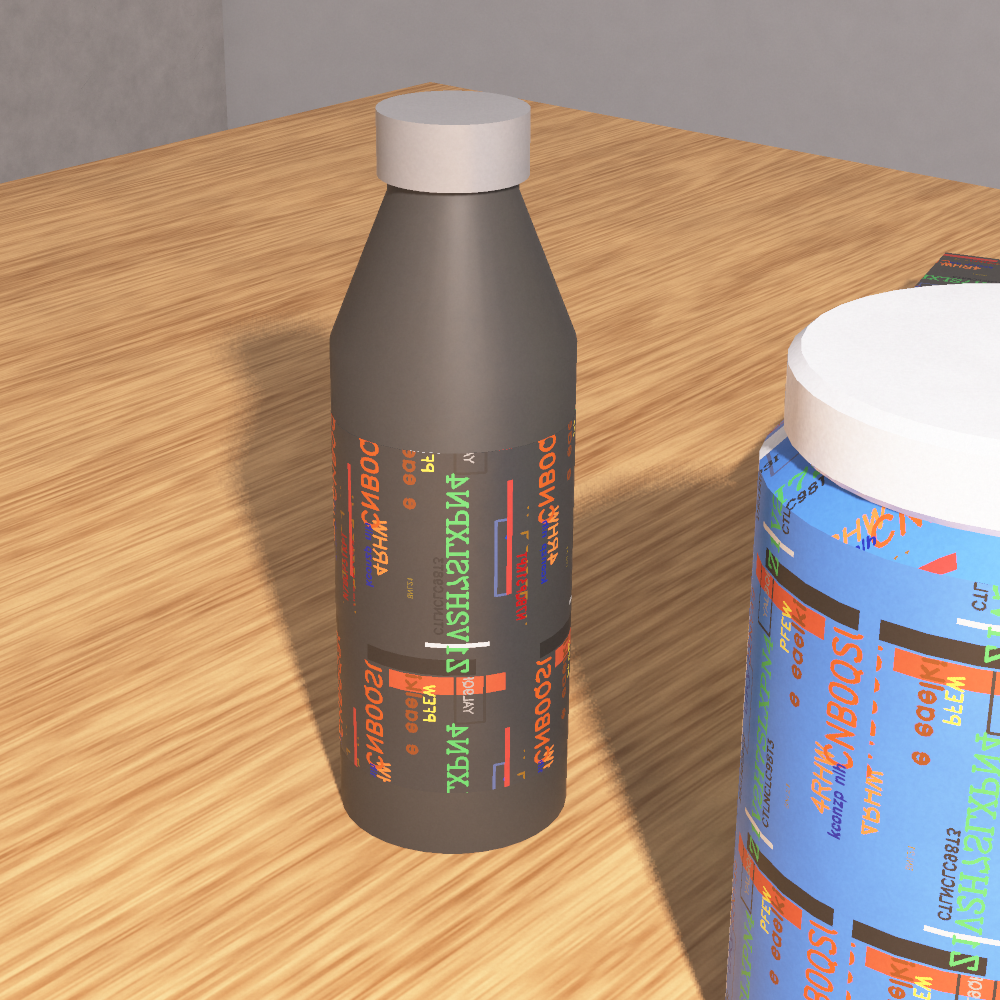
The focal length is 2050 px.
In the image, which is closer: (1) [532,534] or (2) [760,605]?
(2) [760,605]

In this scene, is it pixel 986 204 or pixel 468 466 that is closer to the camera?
pixel 468 466

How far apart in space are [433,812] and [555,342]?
0.10 metres

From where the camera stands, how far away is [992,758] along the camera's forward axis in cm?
30.5

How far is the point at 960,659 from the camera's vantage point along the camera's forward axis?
30.1cm

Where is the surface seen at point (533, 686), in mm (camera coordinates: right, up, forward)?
(7, -39, 426)

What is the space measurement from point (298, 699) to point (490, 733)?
8.5 centimetres

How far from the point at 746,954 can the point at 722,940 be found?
5.1 cm

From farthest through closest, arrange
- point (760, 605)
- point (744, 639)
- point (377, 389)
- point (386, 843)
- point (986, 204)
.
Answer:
point (986, 204) > point (744, 639) > point (386, 843) > point (377, 389) > point (760, 605)

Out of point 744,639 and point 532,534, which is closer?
point 532,534

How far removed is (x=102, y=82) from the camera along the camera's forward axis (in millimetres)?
4205

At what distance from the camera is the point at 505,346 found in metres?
0.40

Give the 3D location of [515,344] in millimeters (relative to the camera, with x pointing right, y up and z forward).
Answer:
(3, 30, 396)

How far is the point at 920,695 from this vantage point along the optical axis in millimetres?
306

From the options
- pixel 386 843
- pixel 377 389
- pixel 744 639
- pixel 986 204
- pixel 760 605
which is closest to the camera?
pixel 760 605

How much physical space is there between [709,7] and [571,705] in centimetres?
355.1

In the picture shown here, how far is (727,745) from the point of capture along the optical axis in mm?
477

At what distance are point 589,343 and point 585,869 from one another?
0.34m

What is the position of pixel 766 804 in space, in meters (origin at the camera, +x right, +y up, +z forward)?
(0.044, -0.050, 0.340)

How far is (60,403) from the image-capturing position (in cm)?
67.9

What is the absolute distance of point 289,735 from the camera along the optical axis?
0.48 metres

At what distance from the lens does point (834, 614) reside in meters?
0.31

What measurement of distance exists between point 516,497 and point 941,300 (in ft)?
0.32
